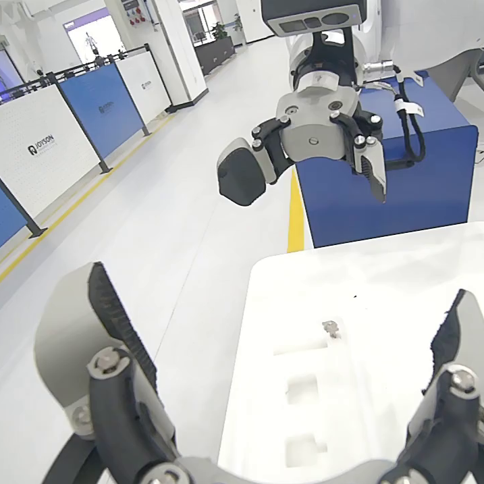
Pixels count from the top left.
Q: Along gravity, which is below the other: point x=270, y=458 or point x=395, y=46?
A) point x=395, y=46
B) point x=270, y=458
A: B)
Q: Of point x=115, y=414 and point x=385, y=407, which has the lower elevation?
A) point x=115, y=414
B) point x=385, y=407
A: B)
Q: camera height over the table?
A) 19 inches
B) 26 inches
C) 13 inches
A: A)
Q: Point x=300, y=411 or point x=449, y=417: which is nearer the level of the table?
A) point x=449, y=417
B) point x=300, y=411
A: B)
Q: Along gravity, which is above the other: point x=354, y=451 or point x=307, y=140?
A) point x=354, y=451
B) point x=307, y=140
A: B)
